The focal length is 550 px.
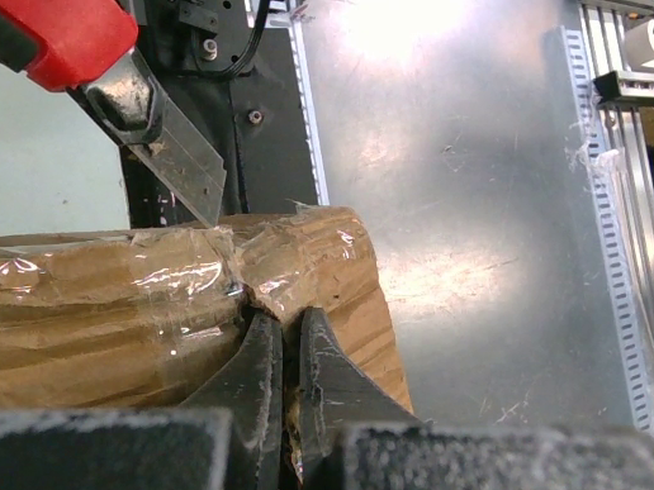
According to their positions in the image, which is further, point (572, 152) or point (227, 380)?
point (572, 152)

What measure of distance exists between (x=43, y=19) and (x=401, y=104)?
1.295ft

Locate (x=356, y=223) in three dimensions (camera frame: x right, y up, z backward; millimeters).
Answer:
(9, 7, -179)

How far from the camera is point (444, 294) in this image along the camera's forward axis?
46.7cm

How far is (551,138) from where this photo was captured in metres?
0.573

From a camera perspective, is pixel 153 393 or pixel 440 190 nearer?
pixel 153 393

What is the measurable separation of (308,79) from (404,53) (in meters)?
0.108

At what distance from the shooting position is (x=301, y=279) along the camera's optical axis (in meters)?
0.149

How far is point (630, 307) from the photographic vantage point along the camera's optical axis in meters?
0.607

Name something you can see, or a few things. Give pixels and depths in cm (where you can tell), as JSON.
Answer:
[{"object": "extended blade", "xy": [184, 167]}, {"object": "express box", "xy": [52, 329], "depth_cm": 11.2}]

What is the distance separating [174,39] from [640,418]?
591 mm

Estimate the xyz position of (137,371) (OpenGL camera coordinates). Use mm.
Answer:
(-42, -28, -119)

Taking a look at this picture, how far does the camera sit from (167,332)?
12.4 centimetres

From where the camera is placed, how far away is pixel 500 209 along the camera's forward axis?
1.694ft

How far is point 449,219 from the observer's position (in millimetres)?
480

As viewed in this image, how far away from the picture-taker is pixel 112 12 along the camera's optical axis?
11.8cm

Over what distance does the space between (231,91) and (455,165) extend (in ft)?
0.713

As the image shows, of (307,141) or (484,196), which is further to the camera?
(484,196)
